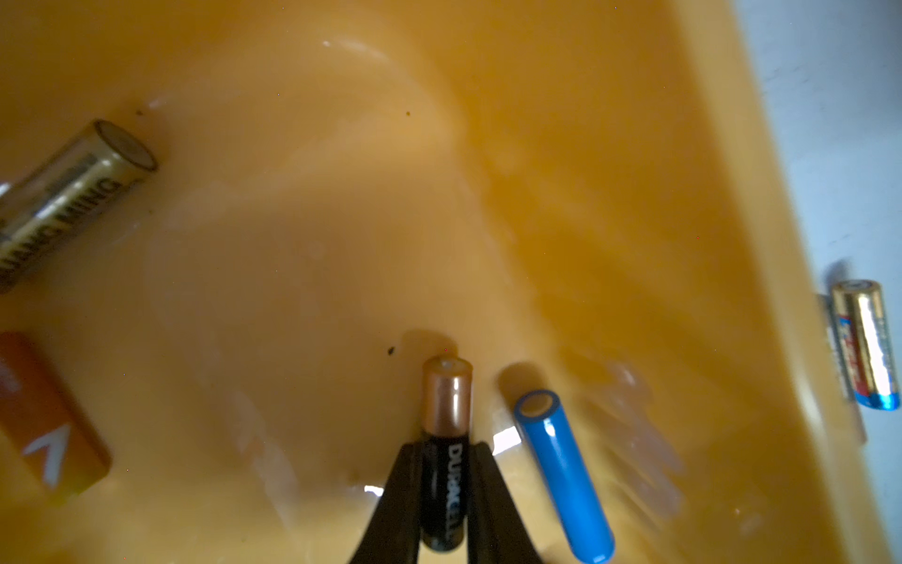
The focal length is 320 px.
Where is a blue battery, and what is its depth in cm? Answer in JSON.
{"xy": [564, 473], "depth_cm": 8.9}
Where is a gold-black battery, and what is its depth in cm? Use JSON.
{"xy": [73, 195], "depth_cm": 7.1}
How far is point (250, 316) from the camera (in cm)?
8.8
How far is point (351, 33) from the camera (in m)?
0.082
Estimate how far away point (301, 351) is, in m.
0.091
